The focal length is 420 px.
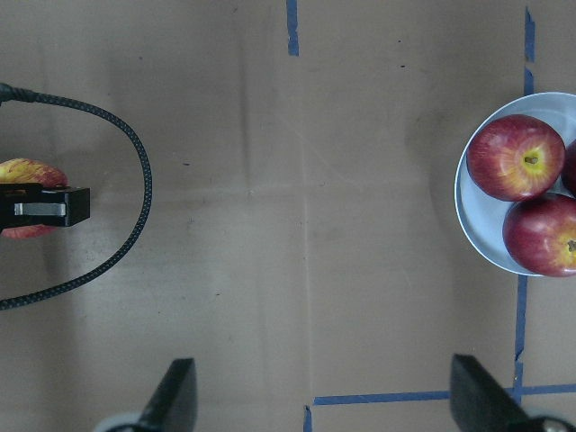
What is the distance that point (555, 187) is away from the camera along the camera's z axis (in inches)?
16.22

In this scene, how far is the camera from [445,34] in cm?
40.9

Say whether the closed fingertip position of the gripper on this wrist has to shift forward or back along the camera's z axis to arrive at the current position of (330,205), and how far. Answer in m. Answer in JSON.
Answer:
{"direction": "forward", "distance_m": 0.271}

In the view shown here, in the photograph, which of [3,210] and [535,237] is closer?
[3,210]

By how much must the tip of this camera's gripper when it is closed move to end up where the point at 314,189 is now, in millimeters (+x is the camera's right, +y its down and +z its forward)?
(14, -86, 269)

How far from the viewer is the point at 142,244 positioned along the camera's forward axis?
1.426ft

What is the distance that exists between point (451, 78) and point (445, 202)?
0.408ft

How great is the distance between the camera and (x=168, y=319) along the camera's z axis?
44.6 cm

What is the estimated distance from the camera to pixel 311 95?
1.364ft

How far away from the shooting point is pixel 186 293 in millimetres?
443

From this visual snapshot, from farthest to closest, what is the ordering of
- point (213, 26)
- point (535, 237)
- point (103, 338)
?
point (103, 338) > point (213, 26) > point (535, 237)

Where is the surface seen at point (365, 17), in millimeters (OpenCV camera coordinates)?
(75, -194, 406)

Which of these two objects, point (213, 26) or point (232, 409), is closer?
point (213, 26)

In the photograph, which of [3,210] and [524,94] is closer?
[3,210]

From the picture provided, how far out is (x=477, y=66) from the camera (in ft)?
1.36

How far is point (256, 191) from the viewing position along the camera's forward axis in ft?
1.41

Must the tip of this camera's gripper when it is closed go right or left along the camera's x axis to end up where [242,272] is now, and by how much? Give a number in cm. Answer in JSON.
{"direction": "left", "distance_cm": 6.1}

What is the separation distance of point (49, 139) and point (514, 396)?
22.35 inches

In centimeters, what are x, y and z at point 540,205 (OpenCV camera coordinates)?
(23.2, -1.1, 38.5)

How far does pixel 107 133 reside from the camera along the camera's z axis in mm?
418

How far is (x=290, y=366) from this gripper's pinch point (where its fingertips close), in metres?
0.31

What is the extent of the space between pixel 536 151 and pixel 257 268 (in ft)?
0.92

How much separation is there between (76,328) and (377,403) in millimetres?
336

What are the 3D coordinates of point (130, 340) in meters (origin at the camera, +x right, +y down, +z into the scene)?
(-0.171, 0.132, 0.448)

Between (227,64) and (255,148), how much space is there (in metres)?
0.09

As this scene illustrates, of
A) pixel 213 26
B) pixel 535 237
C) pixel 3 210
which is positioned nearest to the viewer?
pixel 3 210
